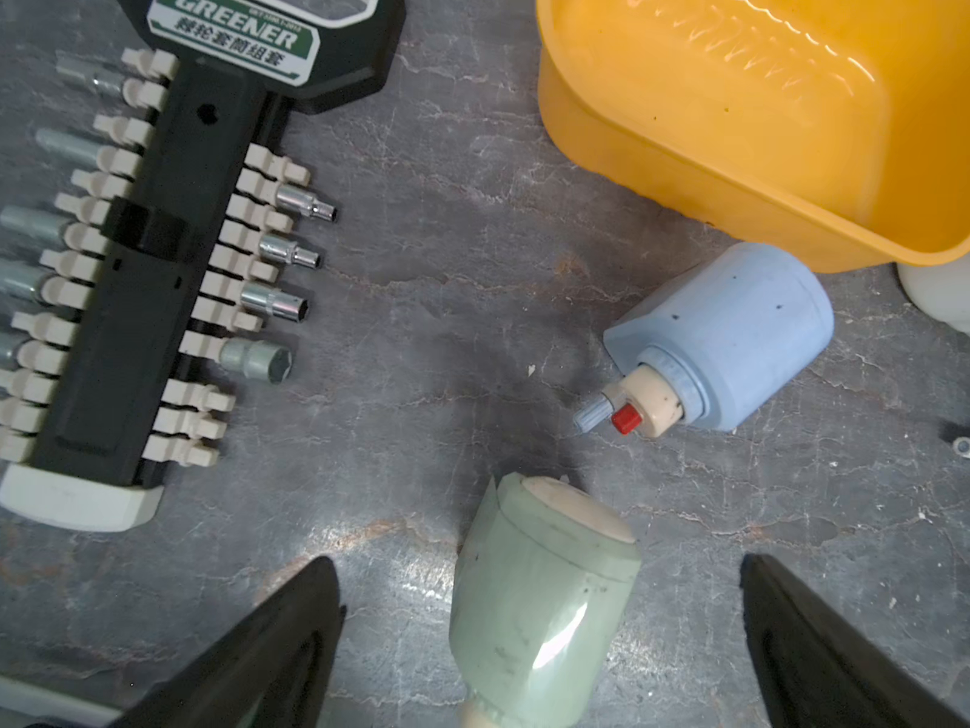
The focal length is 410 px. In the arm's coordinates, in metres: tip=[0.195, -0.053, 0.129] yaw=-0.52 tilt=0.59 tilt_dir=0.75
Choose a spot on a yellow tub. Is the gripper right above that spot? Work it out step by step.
Yellow tub: at (815, 122)
Spot straight below the gripper: (509, 522)
Gap right in the picture: about 0.206 m
Gap up in the picture: about 0.201 m
Picture right, in the arm's axes = (cos(yaw), sin(yaw)) = (cos(-0.52), sin(-0.52)) = (0.868, -0.497)
Picture up, in the arm's axes = (-sin(yaw), cos(yaw)) = (0.497, 0.868)
Move = gap right * picture right + gap up * picture up = 0.206 * (0.868, -0.497) + 0.201 * (0.497, 0.868) = (0.279, 0.072) m
Target = tip + move = (0.195, -0.053) + (0.279, 0.072) = (0.474, 0.019) m
Length of the move = sqrt(0.279^2 + 0.072^2) = 0.288 m
Lined up (within 0.02 m)? 0.288 >= 0.02, so no
